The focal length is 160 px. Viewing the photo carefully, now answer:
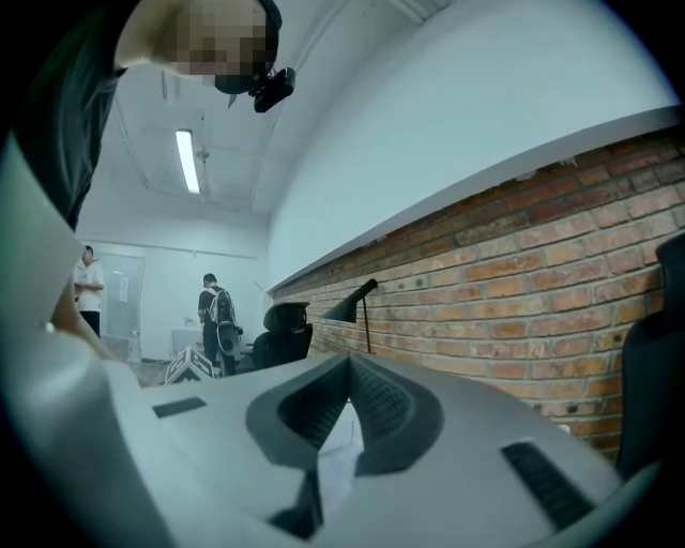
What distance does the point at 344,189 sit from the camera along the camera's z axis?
83.4 centimetres

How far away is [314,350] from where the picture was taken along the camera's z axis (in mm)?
1299

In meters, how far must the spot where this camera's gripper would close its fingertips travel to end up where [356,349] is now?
0.836

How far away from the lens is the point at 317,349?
125.0 cm

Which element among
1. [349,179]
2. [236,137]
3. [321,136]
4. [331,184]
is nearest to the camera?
[349,179]

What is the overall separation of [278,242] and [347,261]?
1.596 meters

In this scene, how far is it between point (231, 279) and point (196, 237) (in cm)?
117.7

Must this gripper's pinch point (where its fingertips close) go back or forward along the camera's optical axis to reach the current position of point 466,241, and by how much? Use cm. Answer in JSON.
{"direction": "forward", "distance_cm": 34.5}

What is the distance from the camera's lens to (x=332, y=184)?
0.968 meters

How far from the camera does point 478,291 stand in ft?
1.340

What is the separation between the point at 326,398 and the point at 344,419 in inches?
22.06

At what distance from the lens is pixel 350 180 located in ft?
2.591

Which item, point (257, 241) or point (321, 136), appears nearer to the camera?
point (321, 136)

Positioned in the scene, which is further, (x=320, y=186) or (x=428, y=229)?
(x=320, y=186)

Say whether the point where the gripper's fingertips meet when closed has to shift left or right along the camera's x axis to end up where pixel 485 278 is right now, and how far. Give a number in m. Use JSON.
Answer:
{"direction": "right", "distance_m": 0.426}

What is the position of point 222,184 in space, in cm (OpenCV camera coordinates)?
(-223.0, -157.8, 228.3)

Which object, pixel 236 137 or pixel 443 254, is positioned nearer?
pixel 443 254

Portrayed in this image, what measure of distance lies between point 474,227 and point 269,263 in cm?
295.6

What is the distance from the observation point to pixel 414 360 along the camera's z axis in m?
0.560

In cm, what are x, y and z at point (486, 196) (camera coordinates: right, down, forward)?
(44.8, -24.1, 38.9)

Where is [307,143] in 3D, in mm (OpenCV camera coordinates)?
(-469, -1581, 1659)

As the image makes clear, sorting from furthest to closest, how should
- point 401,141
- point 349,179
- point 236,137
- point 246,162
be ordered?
point 246,162, point 236,137, point 349,179, point 401,141

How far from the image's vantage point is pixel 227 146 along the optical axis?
1.595 m

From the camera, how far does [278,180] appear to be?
2.366 meters

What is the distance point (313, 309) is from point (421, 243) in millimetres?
1070

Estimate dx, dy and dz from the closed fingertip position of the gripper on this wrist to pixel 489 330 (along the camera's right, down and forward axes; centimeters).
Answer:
(43.0, 11.8, 26.0)

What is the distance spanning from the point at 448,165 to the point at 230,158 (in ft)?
9.334
